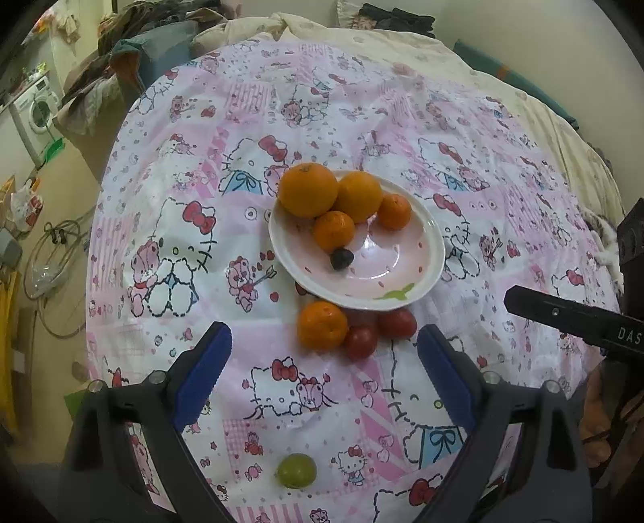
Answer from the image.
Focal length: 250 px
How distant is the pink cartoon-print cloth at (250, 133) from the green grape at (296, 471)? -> Around 17.0 inches, point to point.
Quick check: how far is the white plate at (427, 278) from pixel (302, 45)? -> Just about 28.9 inches.
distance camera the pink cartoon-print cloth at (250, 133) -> About 13.9 inches from the camera.
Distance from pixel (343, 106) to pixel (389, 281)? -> I get 14.3 inches.
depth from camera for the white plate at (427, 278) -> Looks like 9.7 inches.
